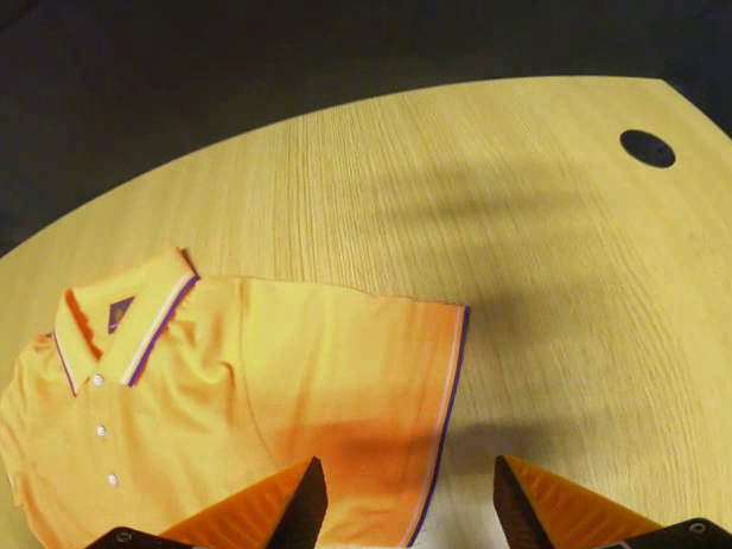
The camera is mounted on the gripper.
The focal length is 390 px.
The point at (384, 51) closer than the wooden table located at (589, 342)? (Y/N)
N.
The point at (553, 390) is it farther from camera than the orange polo shirt located at (209, 389)? (Y/N)
N.
Say the depth of the point at (519, 108). Answer in a sentence.
The distance between the camera and the point at (519, 108) comes out to 294 mm.
